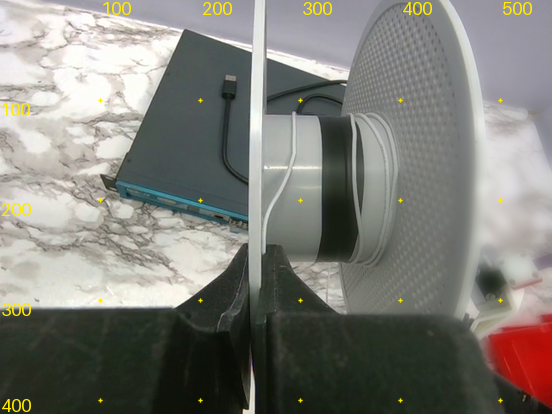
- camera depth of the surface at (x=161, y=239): 447 mm
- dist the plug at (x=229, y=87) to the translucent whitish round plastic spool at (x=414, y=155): 423 mm
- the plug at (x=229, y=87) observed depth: 502 mm
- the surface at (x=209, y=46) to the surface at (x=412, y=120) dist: 490 mm
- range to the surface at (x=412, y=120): 135 mm
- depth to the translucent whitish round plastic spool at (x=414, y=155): 133 mm
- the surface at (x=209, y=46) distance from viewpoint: 537 mm
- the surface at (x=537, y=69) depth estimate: 678 mm
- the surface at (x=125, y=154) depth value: 432 mm
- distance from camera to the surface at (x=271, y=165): 148 mm
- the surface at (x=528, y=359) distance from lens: 518 mm
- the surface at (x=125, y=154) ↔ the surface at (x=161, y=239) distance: 118 mm
